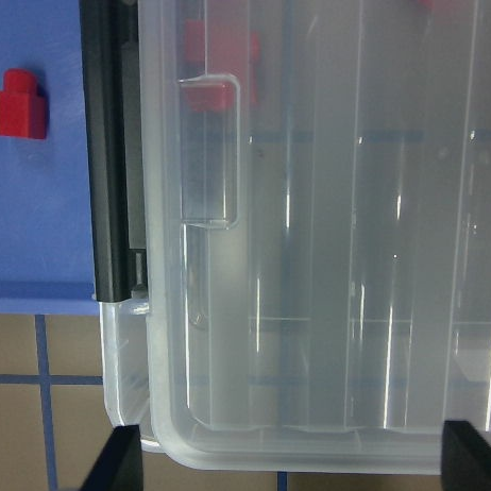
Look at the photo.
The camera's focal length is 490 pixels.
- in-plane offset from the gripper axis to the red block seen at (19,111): left by 0.209 m / up by 0.151 m
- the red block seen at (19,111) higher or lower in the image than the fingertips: higher
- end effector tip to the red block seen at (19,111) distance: 0.375 m
